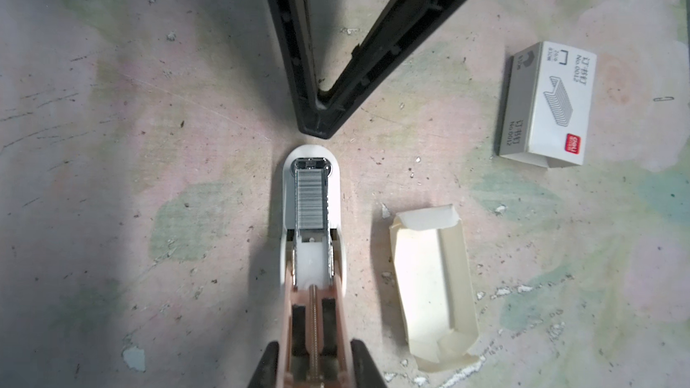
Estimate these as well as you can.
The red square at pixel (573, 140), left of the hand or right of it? right
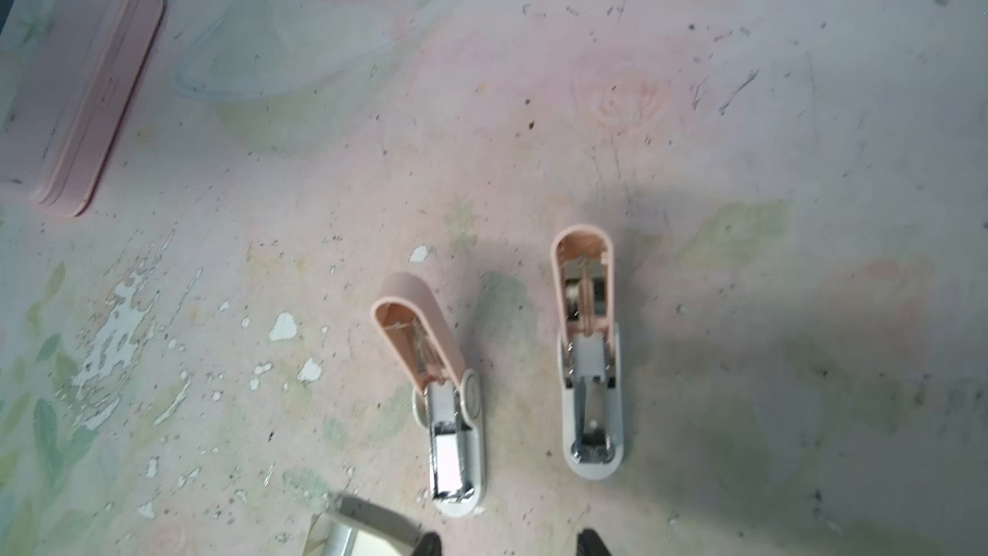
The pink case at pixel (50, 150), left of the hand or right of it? left
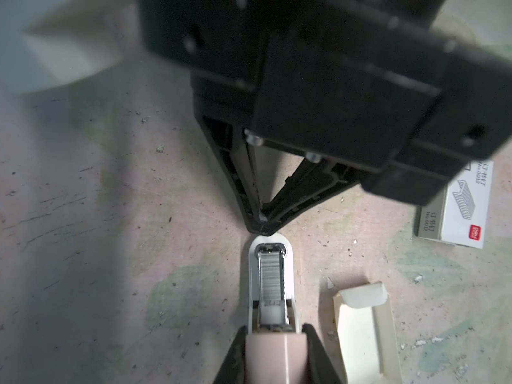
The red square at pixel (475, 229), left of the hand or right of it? right
